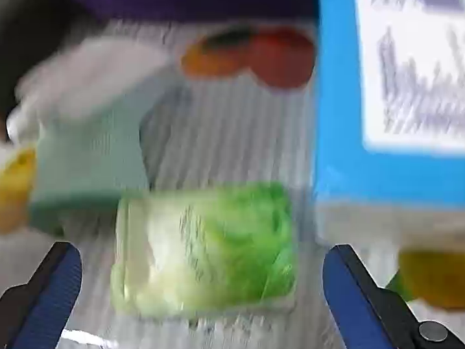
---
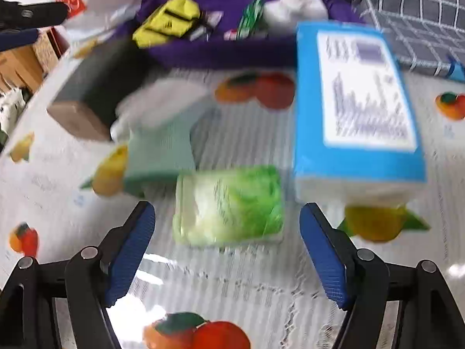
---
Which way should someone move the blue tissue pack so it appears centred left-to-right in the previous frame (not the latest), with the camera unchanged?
left

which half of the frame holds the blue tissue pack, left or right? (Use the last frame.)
right

